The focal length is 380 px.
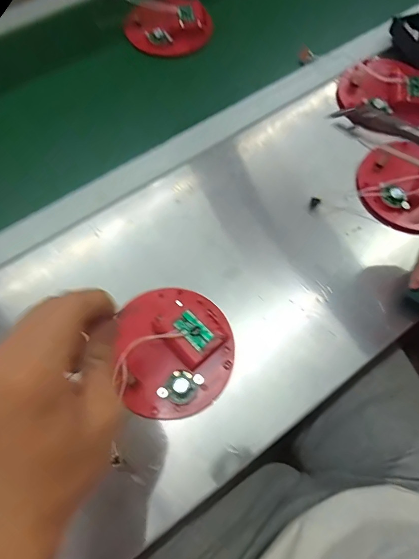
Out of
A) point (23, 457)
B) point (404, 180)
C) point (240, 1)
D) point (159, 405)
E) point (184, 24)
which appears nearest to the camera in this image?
point (23, 457)

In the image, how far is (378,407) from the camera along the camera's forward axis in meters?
0.493

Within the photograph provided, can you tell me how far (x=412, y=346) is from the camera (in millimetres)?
1025

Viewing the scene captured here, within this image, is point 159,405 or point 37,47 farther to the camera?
point 37,47

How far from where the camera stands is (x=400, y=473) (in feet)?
1.433

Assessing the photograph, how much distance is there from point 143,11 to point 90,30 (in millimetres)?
106

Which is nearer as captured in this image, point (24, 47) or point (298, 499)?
point (298, 499)

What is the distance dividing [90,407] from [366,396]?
0.413 meters

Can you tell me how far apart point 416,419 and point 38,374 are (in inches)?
18.96

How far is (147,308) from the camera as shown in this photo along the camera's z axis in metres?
0.370

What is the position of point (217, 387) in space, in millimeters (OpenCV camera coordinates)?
(7, 99, 349)

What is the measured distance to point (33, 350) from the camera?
0.180 meters

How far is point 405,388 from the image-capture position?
1.674 feet

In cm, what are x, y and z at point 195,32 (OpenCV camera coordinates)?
(-2.0, -34.8, 55.2)

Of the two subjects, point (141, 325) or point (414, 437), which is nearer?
point (141, 325)

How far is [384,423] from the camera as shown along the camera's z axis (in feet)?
1.596

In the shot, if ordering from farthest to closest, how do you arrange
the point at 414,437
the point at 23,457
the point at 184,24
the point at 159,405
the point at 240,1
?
the point at 240,1
the point at 184,24
the point at 414,437
the point at 159,405
the point at 23,457

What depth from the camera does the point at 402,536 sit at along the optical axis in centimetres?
33.6

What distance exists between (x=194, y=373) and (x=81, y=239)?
0.629 feet

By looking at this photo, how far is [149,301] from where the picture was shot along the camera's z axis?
0.374 meters

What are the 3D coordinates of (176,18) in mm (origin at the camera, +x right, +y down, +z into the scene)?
(-47, -368, 554)

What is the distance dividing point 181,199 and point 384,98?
0.952ft

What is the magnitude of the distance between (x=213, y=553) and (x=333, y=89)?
589mm
